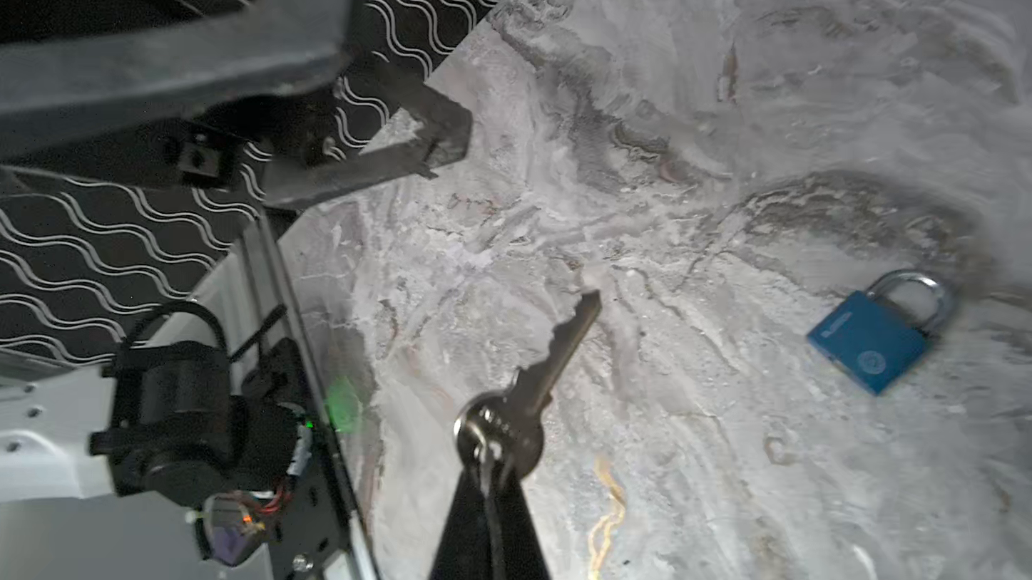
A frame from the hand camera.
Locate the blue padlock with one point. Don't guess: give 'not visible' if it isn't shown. (871, 335)
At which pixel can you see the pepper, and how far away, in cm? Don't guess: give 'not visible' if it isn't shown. not visible
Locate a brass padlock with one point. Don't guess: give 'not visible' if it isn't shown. not visible
